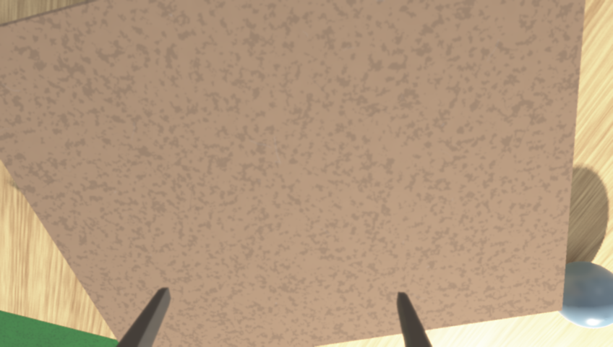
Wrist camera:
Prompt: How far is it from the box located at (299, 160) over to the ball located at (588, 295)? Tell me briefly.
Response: About 207 millimeters.

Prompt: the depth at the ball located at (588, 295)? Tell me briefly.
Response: It's roughly 237 millimeters from the lens.

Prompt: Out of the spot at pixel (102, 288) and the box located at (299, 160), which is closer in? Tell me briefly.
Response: The box located at (299, 160) is nearer.

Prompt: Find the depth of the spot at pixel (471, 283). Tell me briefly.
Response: Estimated at 162 millimeters.

